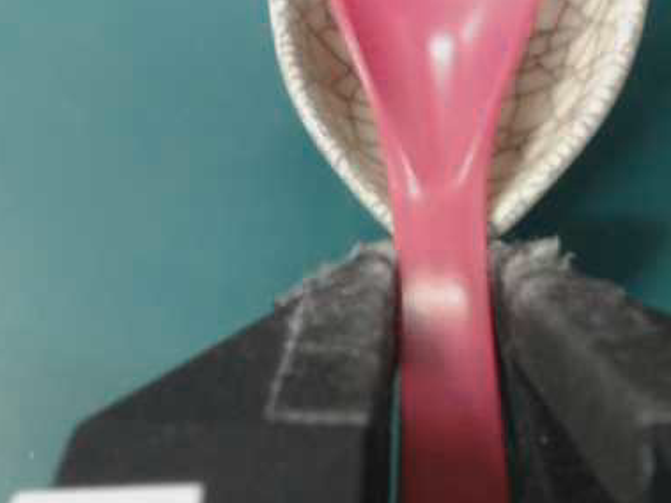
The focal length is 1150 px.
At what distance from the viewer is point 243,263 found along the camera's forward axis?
0.633 feet

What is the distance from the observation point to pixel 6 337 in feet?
0.620

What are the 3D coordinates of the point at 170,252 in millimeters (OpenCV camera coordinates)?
(-28, 0, 195)

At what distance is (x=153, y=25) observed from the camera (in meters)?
0.218

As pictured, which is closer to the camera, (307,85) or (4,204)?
(307,85)

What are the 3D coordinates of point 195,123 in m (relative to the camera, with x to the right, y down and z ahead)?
(-0.025, -0.023, 0.207)

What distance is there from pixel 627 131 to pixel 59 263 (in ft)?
0.330

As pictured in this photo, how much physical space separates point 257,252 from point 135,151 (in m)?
0.031

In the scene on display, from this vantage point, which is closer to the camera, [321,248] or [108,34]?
[321,248]

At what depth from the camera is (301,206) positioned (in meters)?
0.198

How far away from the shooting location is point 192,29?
0.217 m

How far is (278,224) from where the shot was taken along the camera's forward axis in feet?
0.643

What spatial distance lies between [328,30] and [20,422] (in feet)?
0.265

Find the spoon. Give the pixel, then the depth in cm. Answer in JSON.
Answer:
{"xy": [438, 62], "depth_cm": 17.7}

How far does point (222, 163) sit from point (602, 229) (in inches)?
2.62

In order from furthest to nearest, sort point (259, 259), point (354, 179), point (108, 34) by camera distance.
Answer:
point (108, 34), point (259, 259), point (354, 179)

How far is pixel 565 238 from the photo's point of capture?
7.56 inches

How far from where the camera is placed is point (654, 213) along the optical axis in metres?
0.193
